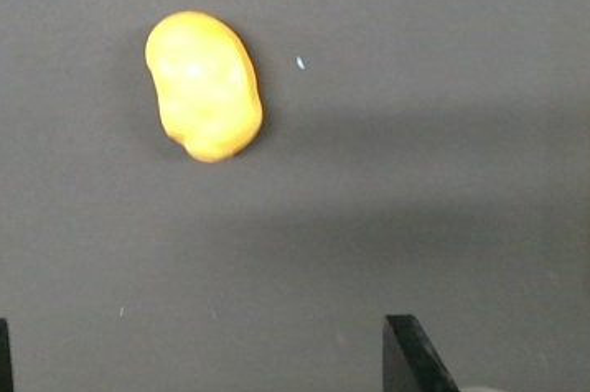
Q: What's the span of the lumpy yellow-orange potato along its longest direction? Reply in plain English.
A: From one end to the other, the lumpy yellow-orange potato is roughly 3.6 inches.
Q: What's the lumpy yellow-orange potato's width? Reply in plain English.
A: The true width of the lumpy yellow-orange potato is 2.4 inches.
